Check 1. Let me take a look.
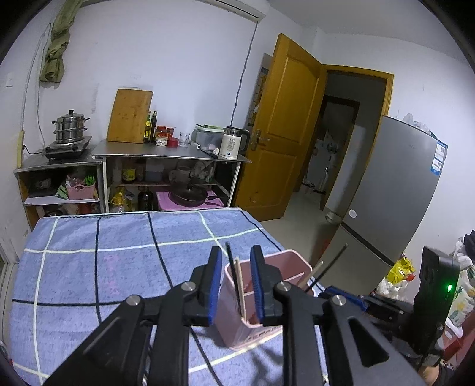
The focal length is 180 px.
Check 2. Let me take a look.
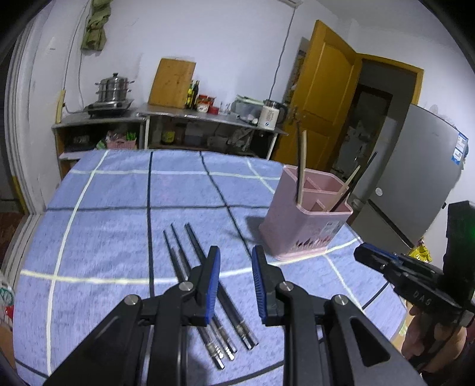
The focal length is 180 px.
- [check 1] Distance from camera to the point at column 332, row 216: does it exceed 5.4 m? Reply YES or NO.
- NO
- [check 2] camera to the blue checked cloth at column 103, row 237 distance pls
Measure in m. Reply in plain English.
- The distance between the camera and the blue checked cloth at column 103, row 237 comes out to 0.24 m.
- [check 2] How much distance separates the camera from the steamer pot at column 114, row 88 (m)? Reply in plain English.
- The steamer pot at column 114, row 88 appears at a camera distance of 0.86 m.
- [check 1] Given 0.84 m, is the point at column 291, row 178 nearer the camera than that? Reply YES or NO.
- NO
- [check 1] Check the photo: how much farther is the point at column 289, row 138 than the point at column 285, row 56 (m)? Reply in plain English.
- Behind the point at column 285, row 56, at a greater camera distance, sits the point at column 289, row 138, by 0.52 m.
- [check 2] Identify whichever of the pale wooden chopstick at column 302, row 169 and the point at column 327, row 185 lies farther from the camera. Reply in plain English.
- Between the pale wooden chopstick at column 302, row 169 and the point at column 327, row 185, the object deeper in the scene is the point at column 327, row 185.
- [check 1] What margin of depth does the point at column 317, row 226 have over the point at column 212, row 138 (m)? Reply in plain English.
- The front-to-back separation from the point at column 212, row 138 back to the point at column 317, row 226 is 0.92 m.
